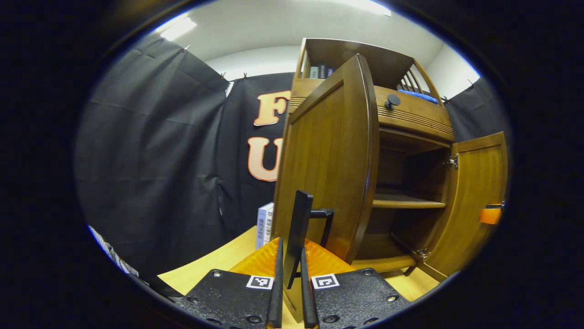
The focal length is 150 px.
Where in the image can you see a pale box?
(266, 224)

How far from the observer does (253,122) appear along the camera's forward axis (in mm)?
346

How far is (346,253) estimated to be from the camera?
7.3 cm

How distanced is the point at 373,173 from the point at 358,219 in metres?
0.032

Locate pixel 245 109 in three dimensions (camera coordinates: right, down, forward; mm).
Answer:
(-120, -172, 348)

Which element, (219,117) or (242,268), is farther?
(219,117)

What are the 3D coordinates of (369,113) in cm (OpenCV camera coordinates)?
(4.7, -3.6, 7.4)

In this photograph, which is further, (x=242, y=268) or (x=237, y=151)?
(x=237, y=151)

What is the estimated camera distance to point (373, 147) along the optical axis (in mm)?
75

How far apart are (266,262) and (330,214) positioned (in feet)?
0.188

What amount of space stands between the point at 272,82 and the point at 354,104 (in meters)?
0.334

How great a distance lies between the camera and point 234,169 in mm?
364

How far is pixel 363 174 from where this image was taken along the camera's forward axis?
76mm

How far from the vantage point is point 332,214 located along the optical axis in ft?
0.317

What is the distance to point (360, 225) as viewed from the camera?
7.3cm

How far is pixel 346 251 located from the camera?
0.241 feet

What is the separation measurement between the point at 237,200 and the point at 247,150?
15.4 centimetres
